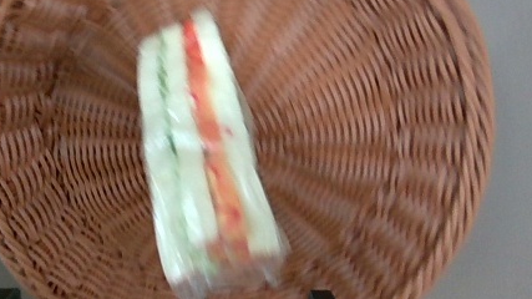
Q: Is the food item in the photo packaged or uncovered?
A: It is packaged in clear plastic wrapping.
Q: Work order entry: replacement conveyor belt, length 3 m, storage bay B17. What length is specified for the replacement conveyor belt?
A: 3 m
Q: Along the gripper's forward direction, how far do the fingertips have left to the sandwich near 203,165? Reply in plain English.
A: 57 mm forward.
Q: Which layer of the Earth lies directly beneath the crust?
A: The mantle
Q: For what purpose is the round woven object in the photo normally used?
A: Holding or carrying items
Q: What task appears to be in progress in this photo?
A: A gripper appears to be picking up a sandwich from a basket or placing it there.
